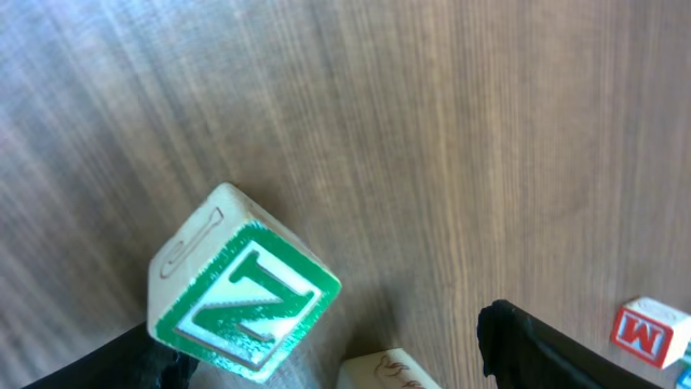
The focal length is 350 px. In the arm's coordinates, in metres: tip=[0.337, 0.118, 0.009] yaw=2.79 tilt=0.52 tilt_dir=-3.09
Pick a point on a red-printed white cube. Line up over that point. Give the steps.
Red-printed white cube: at (651, 331)
Spot straight below the gripper: (309, 281)
Error right in the picture ≈ 0.230 m
Error up in the picture ≈ -0.083 m
Picture right, in the arm's axes = (cos(yaw), sin(yaw)) = (cos(2.79), sin(2.79)) = (-0.939, 0.344)
Picture up, in the arm's axes = (-sin(yaw), cos(yaw)) = (-0.344, -0.939)
Move = error right × picture right + error up × picture up = 0.230 × (-0.939, 0.344) + (-0.083) × (-0.344, -0.939) = (-0.187, 0.157) m
Goal = tip + move = (0.337, 0.118) + (-0.187, 0.157) = (0.150, 0.275) m
Distance to move = √((-0.187)² + 0.157²) = 0.244 m
Lined up before the move (within 0.02 m)? 0.244 ≥ 0.02, so no
